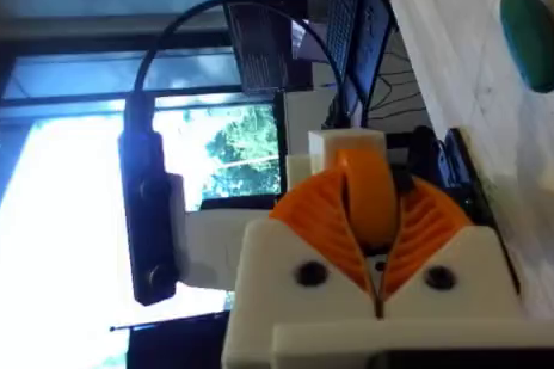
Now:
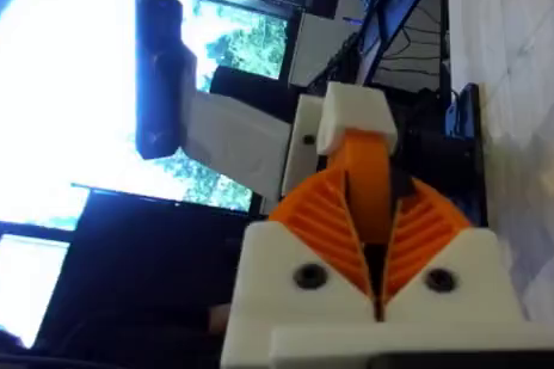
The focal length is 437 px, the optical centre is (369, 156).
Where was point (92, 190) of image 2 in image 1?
[132, 328]
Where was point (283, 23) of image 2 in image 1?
[269, 105]
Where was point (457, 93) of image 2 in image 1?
[443, 142]
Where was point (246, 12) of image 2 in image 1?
[231, 107]
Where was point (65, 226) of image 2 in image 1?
[118, 368]
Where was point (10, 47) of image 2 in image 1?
[22, 209]
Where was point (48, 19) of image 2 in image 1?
[51, 173]
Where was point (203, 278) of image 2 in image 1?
out of view
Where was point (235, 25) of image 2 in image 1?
[227, 119]
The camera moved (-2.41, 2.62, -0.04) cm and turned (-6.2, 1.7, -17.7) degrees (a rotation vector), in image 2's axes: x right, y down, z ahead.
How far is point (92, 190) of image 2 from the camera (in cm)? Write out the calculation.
Same point in image 1: (132, 328)
Lens distortion: small
With the camera's turn undone = (132, 328) rotated by (6.2, -1.7, 17.7) degrees = (88, 199)
Parallax in y = 199 − 190 = 9 px, too small to triangulate
Depth by eye ≈ 181.5 cm
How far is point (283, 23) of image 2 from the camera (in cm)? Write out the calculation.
Same point in image 1: (269, 105)
Lens distortion: small
With the camera's turn undone = (269, 105) rotated by (6.2, -1.7, 17.7) degrees = (281, 25)
Parallax in x = 281 − 283 = -2 px, too small to triangulate
Depth by eye ≈ 341.5 cm
